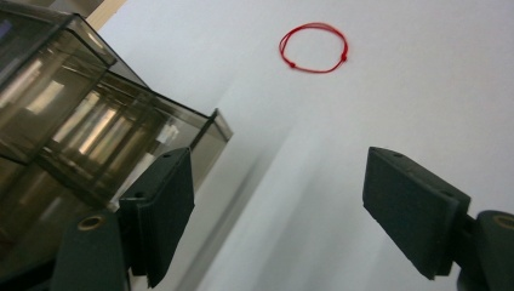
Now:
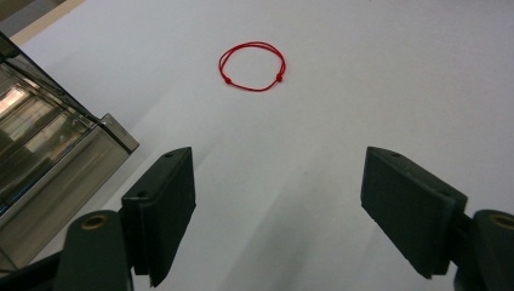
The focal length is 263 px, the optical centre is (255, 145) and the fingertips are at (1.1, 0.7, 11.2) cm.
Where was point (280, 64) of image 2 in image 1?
[342, 43]
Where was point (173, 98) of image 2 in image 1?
[241, 86]
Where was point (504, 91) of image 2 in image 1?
out of view
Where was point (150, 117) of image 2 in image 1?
[222, 106]
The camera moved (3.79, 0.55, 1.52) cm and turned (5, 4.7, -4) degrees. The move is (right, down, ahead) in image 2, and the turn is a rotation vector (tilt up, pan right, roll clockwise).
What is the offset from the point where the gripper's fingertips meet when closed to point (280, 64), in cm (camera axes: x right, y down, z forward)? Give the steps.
Match in image 1: (342, 43)
Lens distortion: small
Corrected for the turn = (342, 43) rotated by (-5, -4.7, 4) degrees = (322, 76)
Shift in x = 322 − 280 = 42 px
Pixels from centre = 322 − 255 = 67 px
Depth = (focal length × move right − pixels from centre × move ahead) ÷ shift = (263 × 3.79 − 67 × 1.52) ÷ 42 = (996.77 − 101.84) ÷ 42 = 894.93 ÷ 42 = 21.3 cm
Right of the camera = (x − centre x) × depth ÷ focal length = (280 − 255) × 21.3 ÷ 263 = 2.0 cm
Down from the camera = (y − centre y) × depth ÷ focal length = (64 − 145) × 21.3 ÷ 263 = -6.6 cm
From the fingertips = (right, down, depth) − fingertips = (2.0, -6.6, 21.3) − (1.1, 0.7, 11.2) = (0.9, -7.3, 10.1) cm
Between the fingers? no
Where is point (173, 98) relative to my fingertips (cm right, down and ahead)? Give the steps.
Match in image 1: (241, 86)
Lens distortion: small
Corrected for the turn = (241, 86) rotated by (-5, -4.7, 4) degrees = (223, 108)
Shift in x = 223 − 173 = 50 px
Pixels from centre = 223 − 255 = -32 px
Depth = (focal length × move right − pixels from centre × move ahead) ÷ shift = (263 × 3.79 − (-32) × 1.52) ÷ 50 = (996.77 − (-48.64)) ÷ 50 = 1045.41 ÷ 50 = 20.9 cm
Right of the camera = (x − centre x) × depth ÷ focal length = (173 − 255) × 20.9 ÷ 263 = -6.5 cm
Down from the camera = (y − centre y) × depth ÷ focal length = (98 − 145) × 20.9 ÷ 263 = -3.7 cm
From the fingertips = (right, down, depth) − fingertips = (-6.5, -3.7, 20.9) − (1.1, 0.7, 11.2) = (-7.6, -4.4, 9.7) cm
Between the fingers? no
